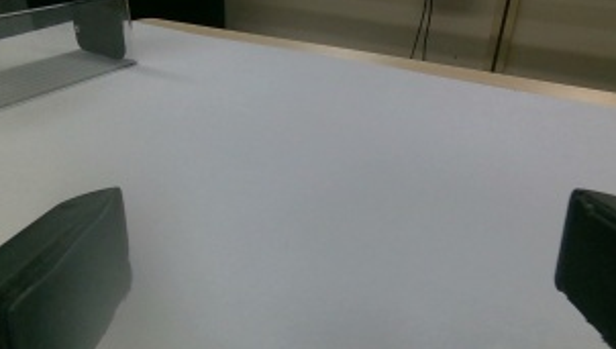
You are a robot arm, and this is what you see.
- How much farther from the viewer is the surface at (306, 223) than the surface at (52, 254)?
- 6.9 inches
- How much farther from the viewer is the surface at (225, 52) than the surface at (11, 109)?
- 5.2 inches
- What's the distance from my viewpoint to the surface at (478, 45)?
- 57.6 inches
- Kindly provide the distance between the surface at (11, 109) and the surface at (523, 9).
- 56.1 inches
